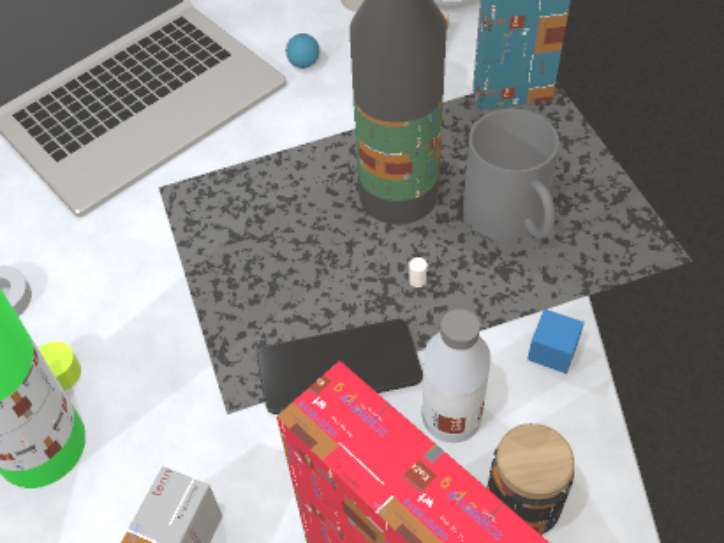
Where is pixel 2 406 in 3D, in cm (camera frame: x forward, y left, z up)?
(70.3, 28.6, -10.8)

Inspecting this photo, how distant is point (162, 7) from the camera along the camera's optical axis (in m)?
1.18

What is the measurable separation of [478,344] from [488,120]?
0.948 feet

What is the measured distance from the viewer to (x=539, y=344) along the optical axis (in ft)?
2.80

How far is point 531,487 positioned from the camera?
0.71 m

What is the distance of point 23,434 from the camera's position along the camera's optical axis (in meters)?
0.74

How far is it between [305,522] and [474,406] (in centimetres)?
19.7

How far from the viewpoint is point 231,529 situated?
2.602 ft

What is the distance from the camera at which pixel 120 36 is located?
1.16 metres

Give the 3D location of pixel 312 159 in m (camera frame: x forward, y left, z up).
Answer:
(1.045, 0.057, 0.130)

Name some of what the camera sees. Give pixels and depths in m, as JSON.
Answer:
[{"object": "ball", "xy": [302, 50], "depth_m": 1.103}, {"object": "box", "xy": [520, 30], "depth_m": 0.991}]

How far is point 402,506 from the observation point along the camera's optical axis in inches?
19.63

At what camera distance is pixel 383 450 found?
20.39 inches

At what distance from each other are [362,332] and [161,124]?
38.2cm
